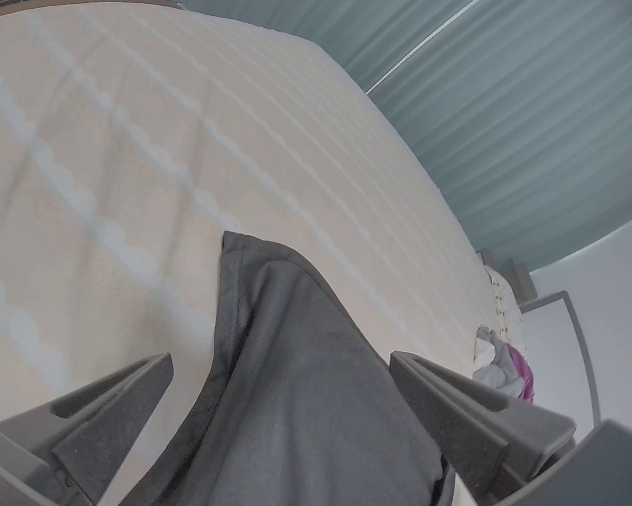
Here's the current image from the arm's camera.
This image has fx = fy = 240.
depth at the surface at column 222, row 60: 27.5 cm
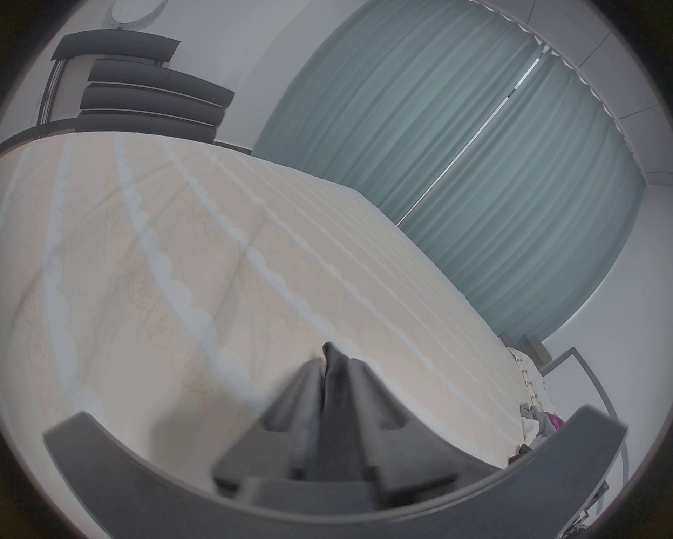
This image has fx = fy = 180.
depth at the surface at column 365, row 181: 130.9 cm
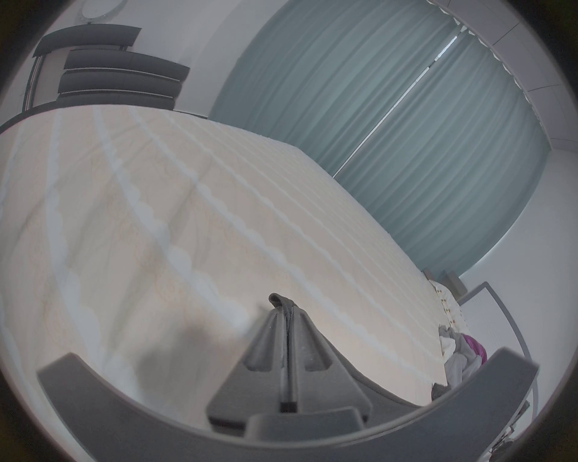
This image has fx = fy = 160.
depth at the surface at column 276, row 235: 19.0 cm
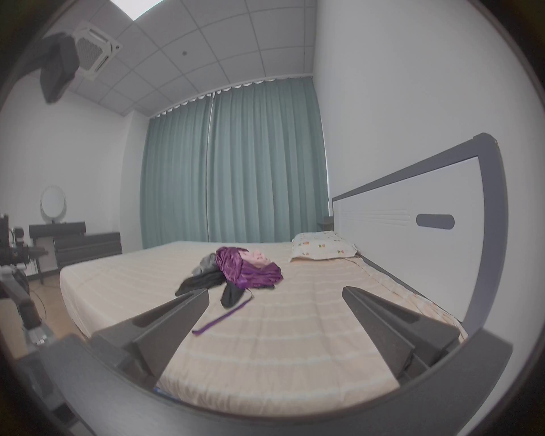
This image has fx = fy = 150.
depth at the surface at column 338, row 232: 128.3 cm
